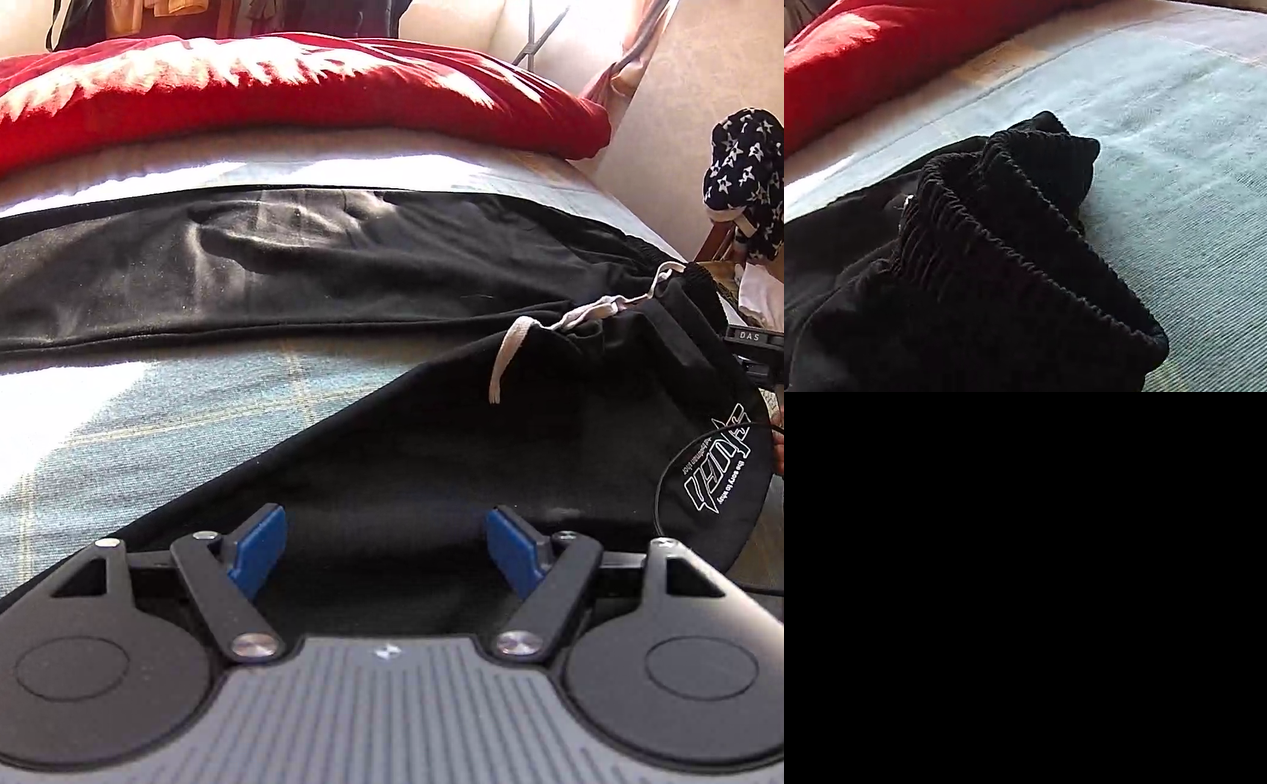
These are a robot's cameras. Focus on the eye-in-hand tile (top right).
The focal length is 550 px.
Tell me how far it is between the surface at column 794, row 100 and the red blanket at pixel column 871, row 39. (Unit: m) It comes to 0.107 metres.
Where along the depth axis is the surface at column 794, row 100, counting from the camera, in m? It's 0.556 metres away.
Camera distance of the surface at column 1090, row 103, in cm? The surface at column 1090, row 103 sits about 37.4 centimetres away.
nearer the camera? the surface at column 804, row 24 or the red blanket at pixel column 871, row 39 The red blanket at pixel column 871, row 39, I think.
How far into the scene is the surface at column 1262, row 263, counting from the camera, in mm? I'd estimate 186 millimetres.
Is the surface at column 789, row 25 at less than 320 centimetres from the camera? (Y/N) Y
